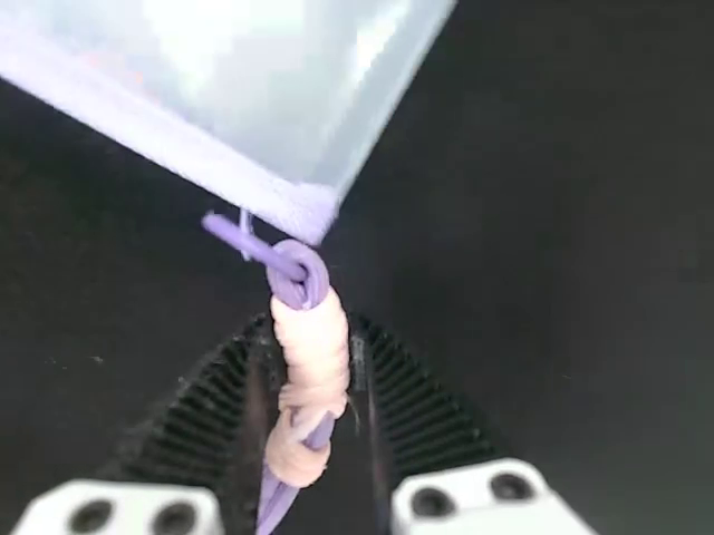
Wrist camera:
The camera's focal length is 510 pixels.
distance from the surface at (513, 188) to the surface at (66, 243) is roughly 16.1 centimetres
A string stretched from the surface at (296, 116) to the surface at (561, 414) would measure 18.3 centimetres.
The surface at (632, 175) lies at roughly 20.7 centimetres from the camera.
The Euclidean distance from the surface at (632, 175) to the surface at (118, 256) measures 19.9 centimetres.
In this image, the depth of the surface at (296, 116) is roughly 17.0 centimetres.
